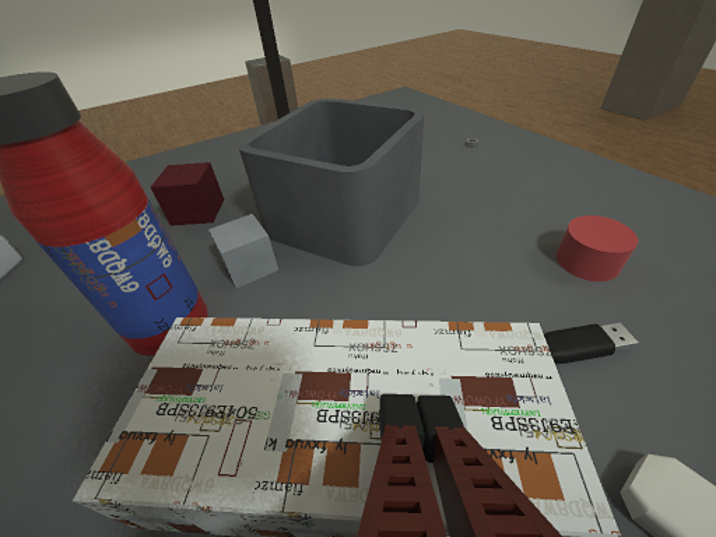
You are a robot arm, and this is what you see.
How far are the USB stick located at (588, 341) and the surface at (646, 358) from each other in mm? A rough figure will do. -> 29mm
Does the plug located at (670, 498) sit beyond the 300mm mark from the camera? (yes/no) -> No
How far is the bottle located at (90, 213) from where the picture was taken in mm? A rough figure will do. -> 125mm
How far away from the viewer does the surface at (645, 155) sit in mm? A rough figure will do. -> 2080mm
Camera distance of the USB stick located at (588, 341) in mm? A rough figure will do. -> 158mm
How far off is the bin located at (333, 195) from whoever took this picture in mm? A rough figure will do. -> 187mm
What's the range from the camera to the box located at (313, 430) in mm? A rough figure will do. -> 109mm
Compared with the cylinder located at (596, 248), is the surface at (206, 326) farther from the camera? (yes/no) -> No
